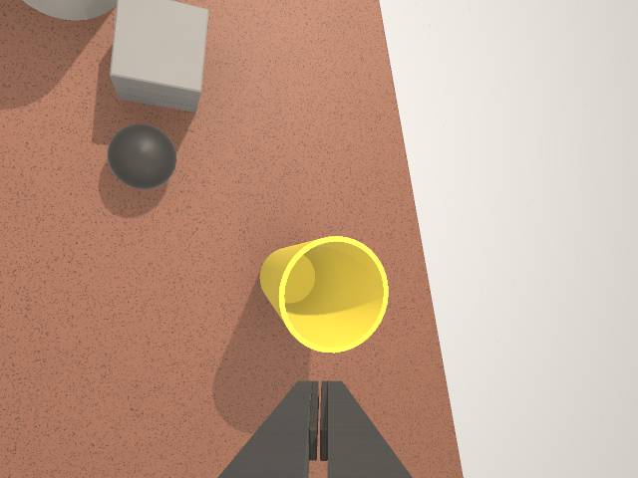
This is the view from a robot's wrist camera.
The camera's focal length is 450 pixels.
Lining the jaws up with the block at pixel 159,53 requires a translation of 10.0 cm to the left and 14.0 cm up.
The side of the gripper that the spot at 35,278 is on is the left.
The gripper, to aim squarely at the ball at pixel 142,156, must move in the image up.
From the wrist cam's viewpoint, getting the tool on the spot at 252,423 means going down.
